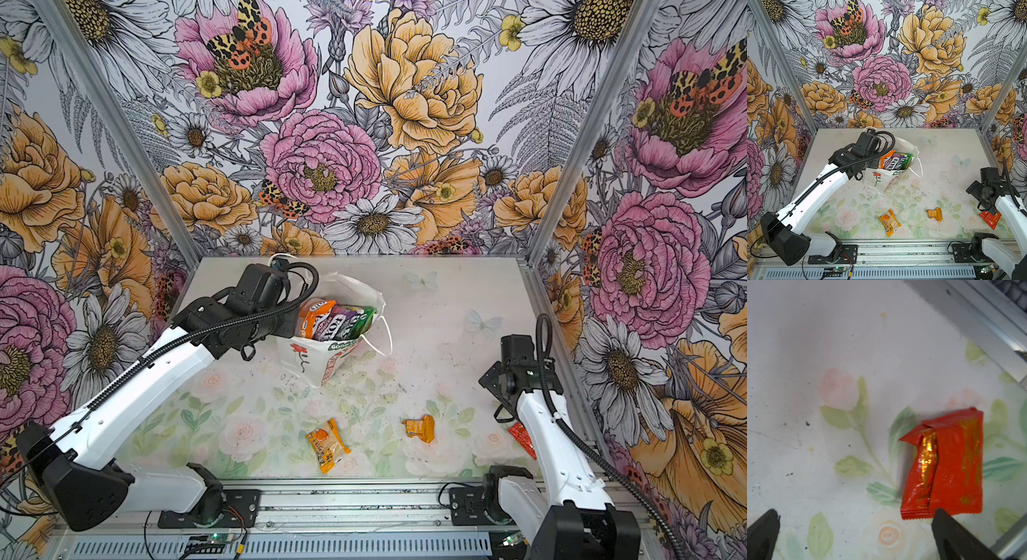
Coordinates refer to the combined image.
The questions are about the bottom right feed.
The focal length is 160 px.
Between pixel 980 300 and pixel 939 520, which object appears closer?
pixel 939 520

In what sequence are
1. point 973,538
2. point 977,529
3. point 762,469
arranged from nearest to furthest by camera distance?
point 973,538
point 762,469
point 977,529

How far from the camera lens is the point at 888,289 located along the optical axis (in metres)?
0.170

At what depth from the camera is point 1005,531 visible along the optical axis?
0.636 feet

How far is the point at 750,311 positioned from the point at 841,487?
0.210m

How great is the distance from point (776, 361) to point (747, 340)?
42 mm

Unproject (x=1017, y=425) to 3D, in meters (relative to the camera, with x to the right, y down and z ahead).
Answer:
(0.125, 0.006, 0.187)

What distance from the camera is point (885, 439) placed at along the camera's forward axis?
172mm

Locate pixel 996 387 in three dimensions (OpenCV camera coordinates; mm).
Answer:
(104, -29, 184)

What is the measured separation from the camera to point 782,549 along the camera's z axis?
15.9 centimetres

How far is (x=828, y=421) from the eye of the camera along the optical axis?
16.4 centimetres

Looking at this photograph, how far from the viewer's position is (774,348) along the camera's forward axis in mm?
156

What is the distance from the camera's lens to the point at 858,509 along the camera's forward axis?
16.9 centimetres

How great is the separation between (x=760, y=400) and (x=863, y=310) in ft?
0.477

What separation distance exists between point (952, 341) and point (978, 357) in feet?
0.098

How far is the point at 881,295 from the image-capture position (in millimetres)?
169

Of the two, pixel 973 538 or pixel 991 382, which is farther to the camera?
pixel 991 382
